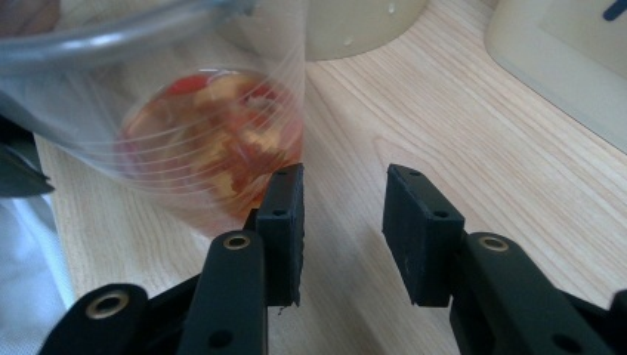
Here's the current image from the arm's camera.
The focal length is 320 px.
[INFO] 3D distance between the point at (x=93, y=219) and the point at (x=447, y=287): 0.13 meters
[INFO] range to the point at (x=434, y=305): 0.08 meters
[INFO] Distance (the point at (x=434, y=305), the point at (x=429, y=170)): 0.06 meters
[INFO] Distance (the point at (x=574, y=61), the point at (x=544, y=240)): 0.07 meters
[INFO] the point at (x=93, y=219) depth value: 0.12 meters
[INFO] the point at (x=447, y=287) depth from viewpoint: 0.08 meters
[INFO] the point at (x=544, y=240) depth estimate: 0.11 meters
